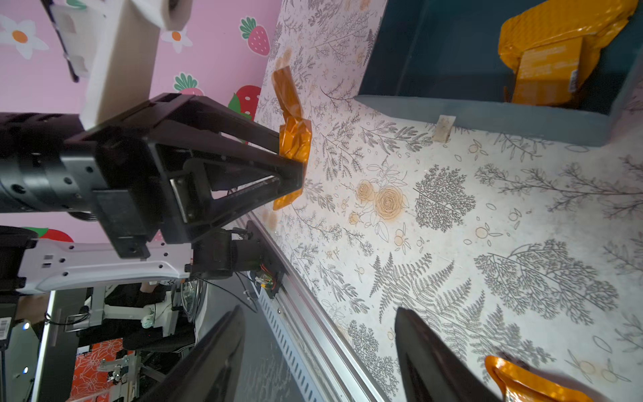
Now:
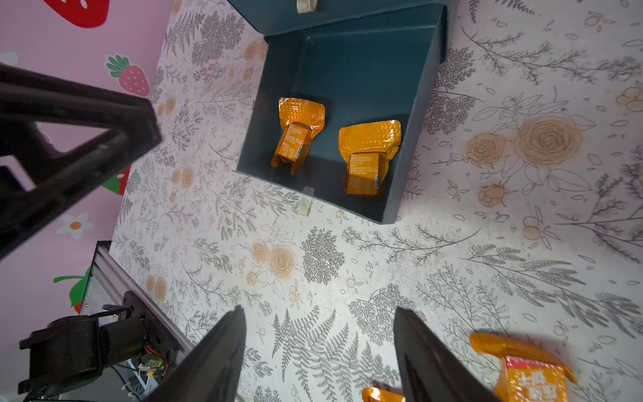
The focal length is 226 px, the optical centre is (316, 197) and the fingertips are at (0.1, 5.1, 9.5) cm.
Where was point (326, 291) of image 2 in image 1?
[443, 239]
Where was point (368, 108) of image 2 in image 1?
out of view
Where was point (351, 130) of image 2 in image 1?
[526, 17]
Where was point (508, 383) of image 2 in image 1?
out of view
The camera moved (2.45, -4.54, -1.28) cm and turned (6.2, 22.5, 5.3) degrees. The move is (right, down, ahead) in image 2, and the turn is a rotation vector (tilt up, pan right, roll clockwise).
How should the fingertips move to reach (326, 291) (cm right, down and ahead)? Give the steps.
Match in image 1: (443, 239)
Lens distortion: small, but non-square pixels can throw off triangulation
Depth by eye ~ 26.5 cm
Right of the camera ~ 1.1 cm
Down from the camera ~ 10.3 cm
From the fingertips = (right, down, depth) - fingertips = (1.1, 10.3, 26.5) - (0.1, 5.1, 9.5) = (1.0, 5.2, 17.0) cm
Between the fingers? no
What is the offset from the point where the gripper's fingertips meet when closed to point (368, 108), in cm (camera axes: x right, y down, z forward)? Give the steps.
Match in image 1: out of view, so can't triangulate
Depth by eye ~ 26.3 cm
Right of the camera ~ 6.1 cm
Down from the camera ~ -9.6 cm
From the fingertips = (right, down, depth) - fingertips = (6.1, -9.6, 26.3) - (0.1, 5.1, 9.5) = (6.0, -14.7, 16.8) cm
Between the fingers? no
